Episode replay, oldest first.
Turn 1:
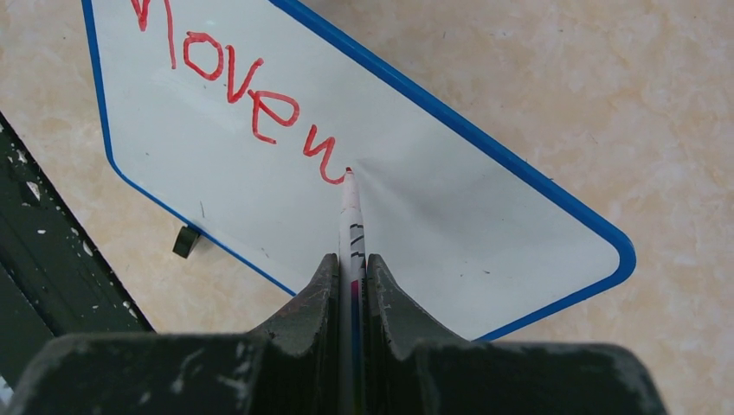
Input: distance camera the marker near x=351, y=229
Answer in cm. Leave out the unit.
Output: 14.5
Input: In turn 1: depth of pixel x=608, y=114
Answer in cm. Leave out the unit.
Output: 35.1
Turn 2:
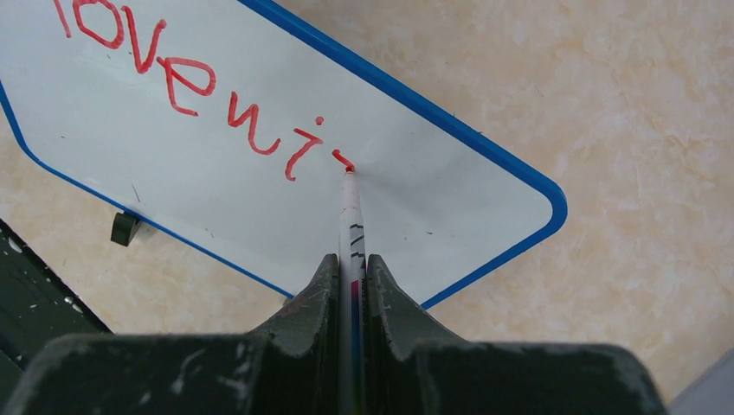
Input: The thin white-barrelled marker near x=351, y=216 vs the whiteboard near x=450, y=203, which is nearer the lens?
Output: thin white-barrelled marker
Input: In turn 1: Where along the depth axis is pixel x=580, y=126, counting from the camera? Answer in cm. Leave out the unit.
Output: 34.9
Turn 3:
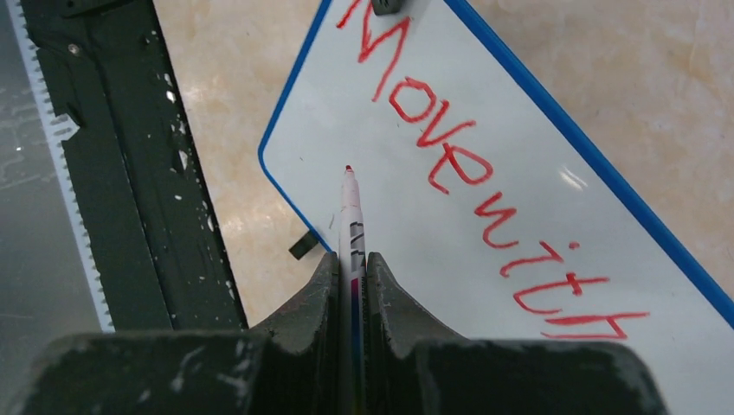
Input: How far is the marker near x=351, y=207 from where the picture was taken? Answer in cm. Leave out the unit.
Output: 15.6
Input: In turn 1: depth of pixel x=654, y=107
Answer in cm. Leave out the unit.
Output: 35.4
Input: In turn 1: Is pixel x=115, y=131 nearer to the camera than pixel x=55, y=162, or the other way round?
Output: pixel x=115, y=131
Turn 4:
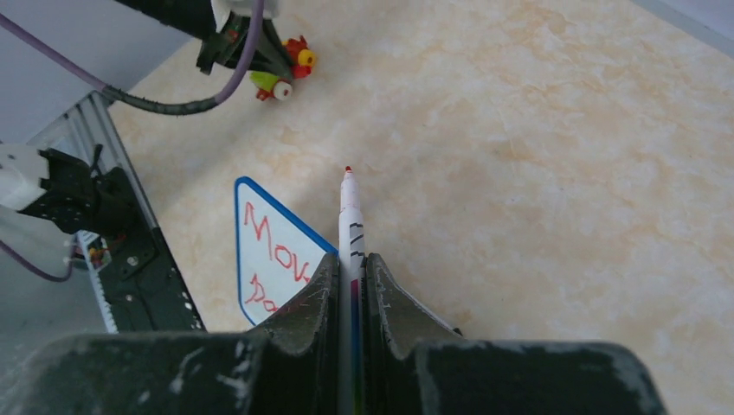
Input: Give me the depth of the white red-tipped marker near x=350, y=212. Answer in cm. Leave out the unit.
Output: 15.4
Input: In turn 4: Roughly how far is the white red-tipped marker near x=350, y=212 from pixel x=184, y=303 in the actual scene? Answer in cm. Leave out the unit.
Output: 45.5
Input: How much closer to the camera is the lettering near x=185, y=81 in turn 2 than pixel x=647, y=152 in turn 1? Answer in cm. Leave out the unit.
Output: 17.9
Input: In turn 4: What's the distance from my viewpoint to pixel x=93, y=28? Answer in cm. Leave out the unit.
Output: 64.7
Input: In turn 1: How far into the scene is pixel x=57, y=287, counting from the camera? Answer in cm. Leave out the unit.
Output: 31.7
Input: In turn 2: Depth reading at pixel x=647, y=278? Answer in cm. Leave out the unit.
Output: 39.0
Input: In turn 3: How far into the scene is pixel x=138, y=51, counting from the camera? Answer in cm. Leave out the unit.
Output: 35.0
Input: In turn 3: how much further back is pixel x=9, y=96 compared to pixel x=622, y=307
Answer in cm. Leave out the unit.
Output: 17.2
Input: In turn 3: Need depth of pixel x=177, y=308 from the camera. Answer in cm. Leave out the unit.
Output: 34.5
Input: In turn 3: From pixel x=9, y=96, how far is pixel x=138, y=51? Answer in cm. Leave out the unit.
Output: 13.0
